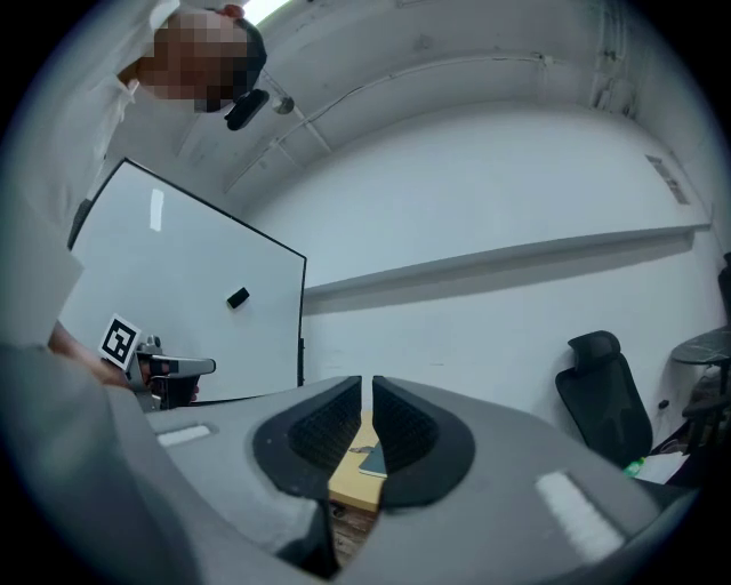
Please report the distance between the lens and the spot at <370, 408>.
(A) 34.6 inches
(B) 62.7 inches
(A)
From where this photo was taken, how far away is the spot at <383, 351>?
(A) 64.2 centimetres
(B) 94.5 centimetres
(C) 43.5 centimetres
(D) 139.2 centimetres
(B)
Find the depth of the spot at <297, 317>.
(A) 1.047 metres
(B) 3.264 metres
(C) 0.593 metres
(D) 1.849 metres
(A)
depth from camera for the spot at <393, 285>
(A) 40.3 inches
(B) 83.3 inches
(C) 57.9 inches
(A)
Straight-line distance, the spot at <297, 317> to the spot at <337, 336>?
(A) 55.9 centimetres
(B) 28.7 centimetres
(B)
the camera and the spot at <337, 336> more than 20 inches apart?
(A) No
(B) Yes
(B)
